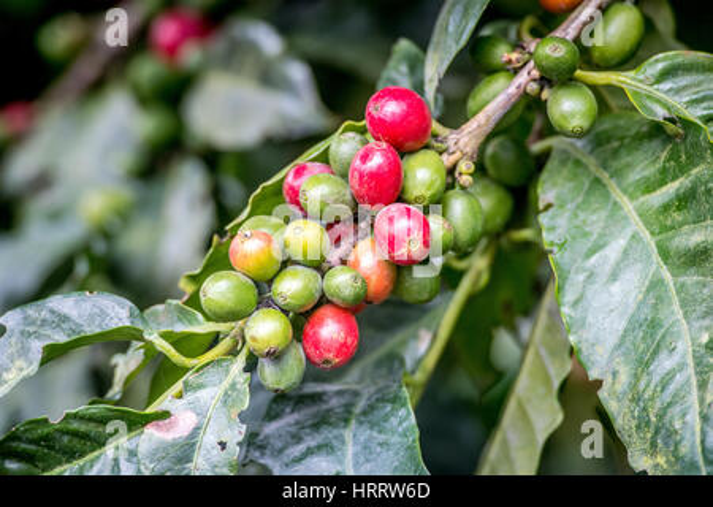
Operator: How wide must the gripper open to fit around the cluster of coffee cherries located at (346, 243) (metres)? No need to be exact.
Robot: 0.04m wide.
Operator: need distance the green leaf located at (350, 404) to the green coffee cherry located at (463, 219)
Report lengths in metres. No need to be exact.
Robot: Best guess: 0.06m.
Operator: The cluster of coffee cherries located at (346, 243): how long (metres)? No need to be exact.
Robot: Roughly 0.07m.
